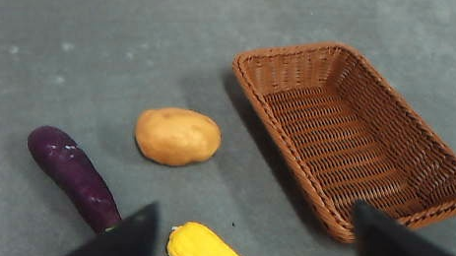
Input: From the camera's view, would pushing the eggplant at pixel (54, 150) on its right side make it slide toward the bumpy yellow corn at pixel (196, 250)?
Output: no
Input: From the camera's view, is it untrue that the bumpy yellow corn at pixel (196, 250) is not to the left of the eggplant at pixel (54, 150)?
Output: no
